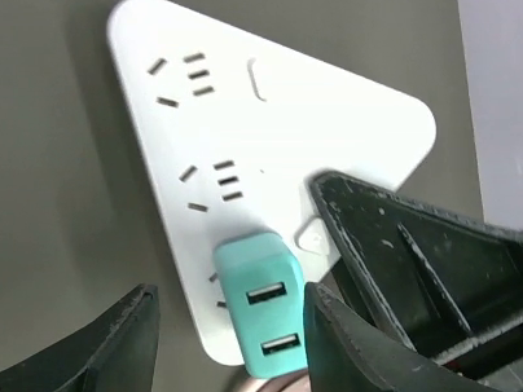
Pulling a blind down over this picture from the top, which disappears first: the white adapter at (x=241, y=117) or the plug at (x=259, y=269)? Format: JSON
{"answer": "the white adapter"}
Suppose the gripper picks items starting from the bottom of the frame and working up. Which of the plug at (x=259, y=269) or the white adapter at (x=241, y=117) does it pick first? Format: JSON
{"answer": "the plug"}
